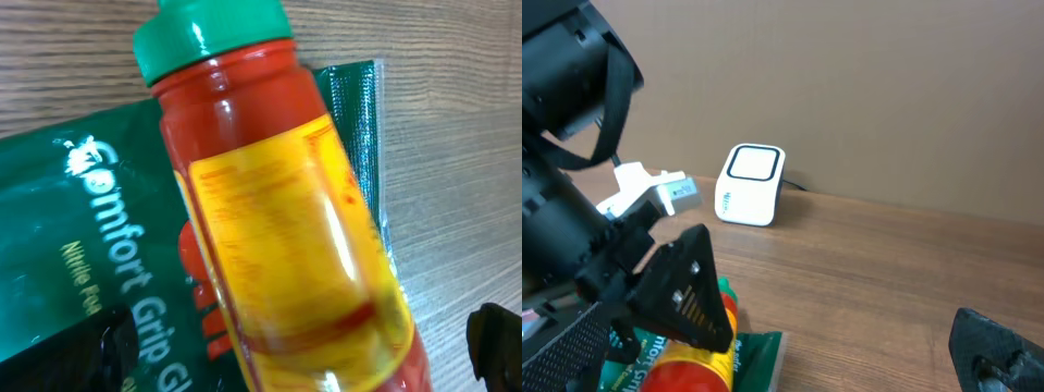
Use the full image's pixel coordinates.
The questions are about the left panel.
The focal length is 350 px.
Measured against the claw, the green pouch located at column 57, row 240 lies left.
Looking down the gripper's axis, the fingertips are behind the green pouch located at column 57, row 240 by 9 millimeters.
